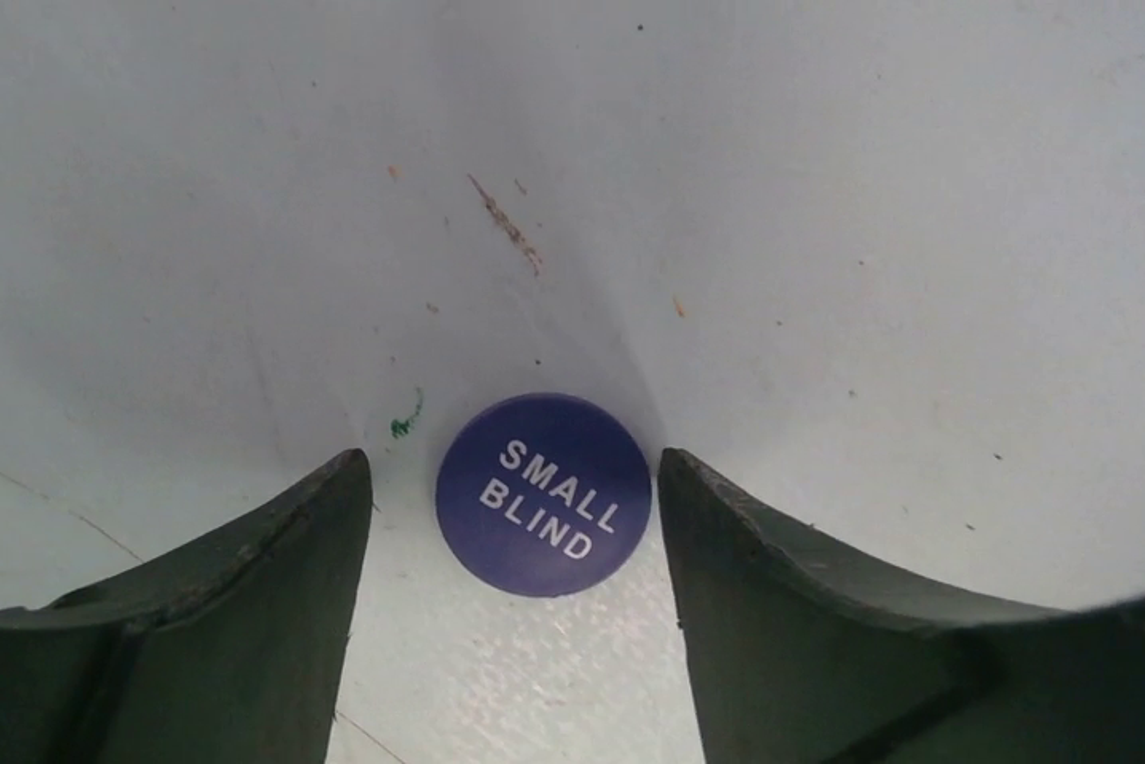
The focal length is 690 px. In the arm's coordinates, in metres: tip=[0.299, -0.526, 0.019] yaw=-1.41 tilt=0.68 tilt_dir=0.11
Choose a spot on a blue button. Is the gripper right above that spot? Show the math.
Blue button: pixel (542, 480)
Going straight down, the gripper lands at: (513, 463)
Offset right in the image ≈ 0.008 m
Offset up in the image ≈ -0.003 m
Image right, in the arm's axes = (cos(yaw), sin(yaw)) = (cos(-1.41), sin(-1.41)) = (0.160, -0.987)
Image up, in the arm's axes = (-sin(yaw), cos(yaw)) = (0.987, 0.160)
Move = offset right · image right + offset up · image up = 0.008 · (0.160, -0.987) + (-0.003) · (0.987, 0.160) = (-0.002, -0.008) m
Goal = tip + move = (0.299, -0.526) + (-0.002, -0.008) = (0.297, -0.534) m
Length of the move = √((-0.002)² + (-0.008)²) = 0.008 m
Lined up (within 0.02 m)? 0.008 < 0.02, so yes
